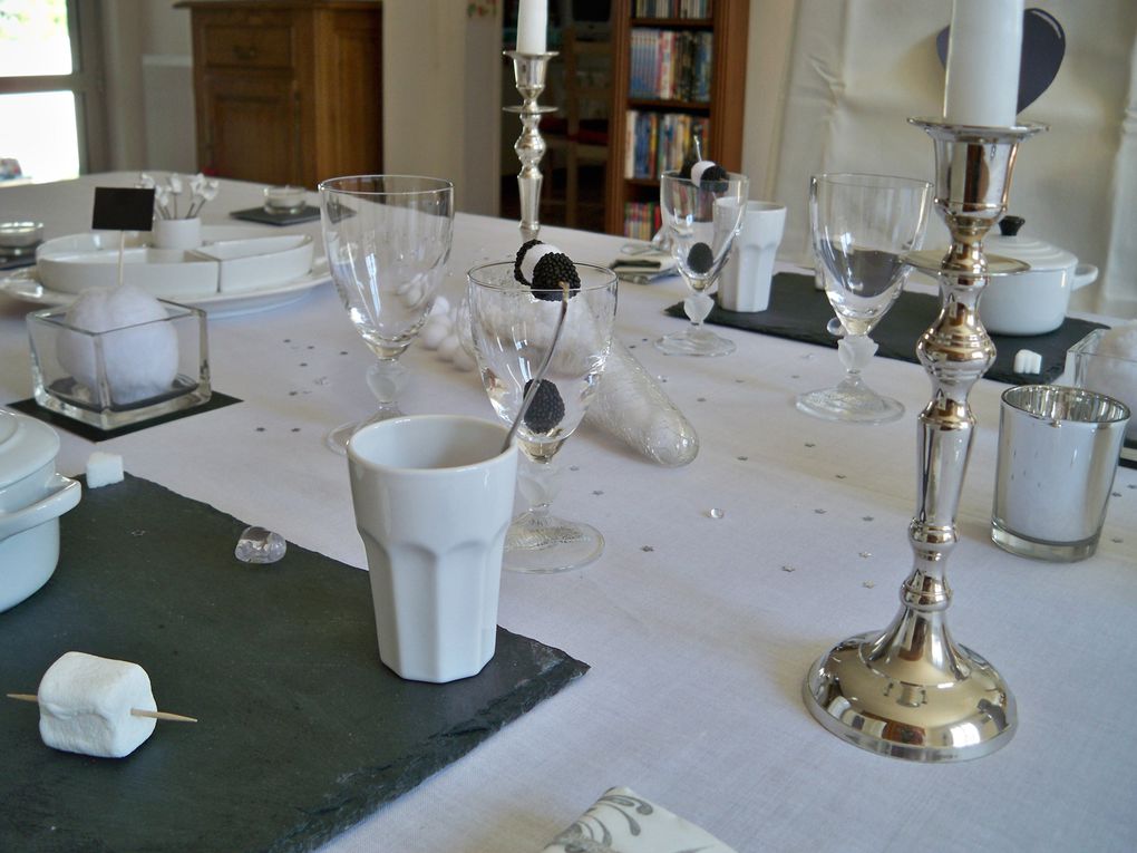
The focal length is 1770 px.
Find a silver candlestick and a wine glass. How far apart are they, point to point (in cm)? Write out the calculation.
Silver candlestick: at (916, 641), depth: about 71.5 cm
Wine glass: at (555, 394), depth: about 80.5 cm
Offset in the image plane: about 17.8 cm
Depth offset = 80.5 - 71.5 = 9.0 cm
Distance = sqrt(offset in the image plane^2 + depth offset^2) = sqrt(17.8^2 + 9.0^2) = 19.9 cm
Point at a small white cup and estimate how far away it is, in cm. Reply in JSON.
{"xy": [435, 538], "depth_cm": 67.9}
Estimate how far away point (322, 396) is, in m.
1.07
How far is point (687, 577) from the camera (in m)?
0.82
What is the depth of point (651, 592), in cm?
80.1
